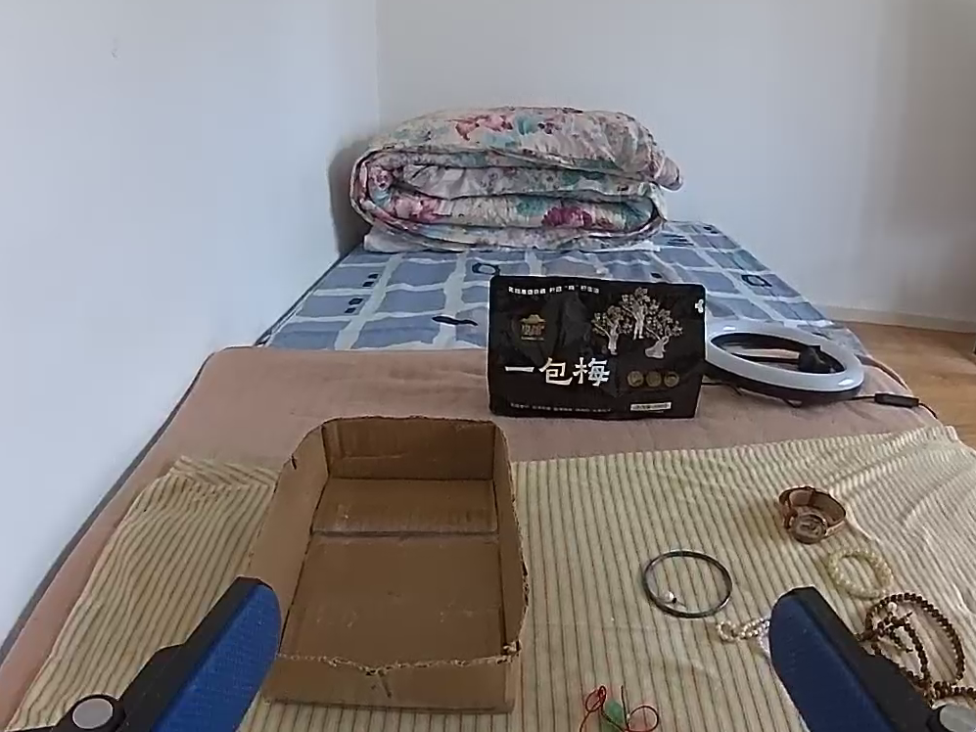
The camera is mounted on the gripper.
toward the black snack bag near 596,351, the camera-relative depth direction for the green pendant: farther
Given the location of the black snack bag near 596,351, the move that brings the watch near 812,513 there in camera terms is 16.9 cm left, 15.4 cm up and 17.1 cm forward.
Carrying the watch to the green pendant means a horizontal move to the left in the frame.
